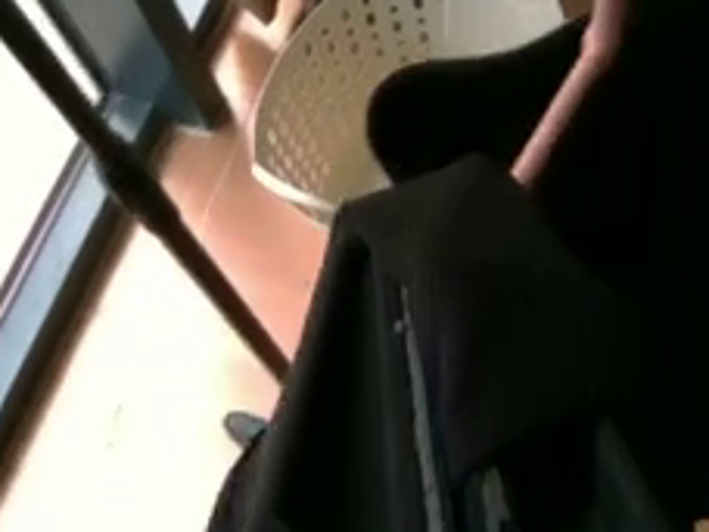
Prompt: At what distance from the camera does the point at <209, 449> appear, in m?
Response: 1.407 m

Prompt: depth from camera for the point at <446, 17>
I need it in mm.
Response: 1380 mm

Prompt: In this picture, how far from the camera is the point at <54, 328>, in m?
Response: 1.539 m

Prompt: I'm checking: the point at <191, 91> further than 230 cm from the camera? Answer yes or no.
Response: No

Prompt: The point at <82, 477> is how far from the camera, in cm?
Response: 143.9 cm

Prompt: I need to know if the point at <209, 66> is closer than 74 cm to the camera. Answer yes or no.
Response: No

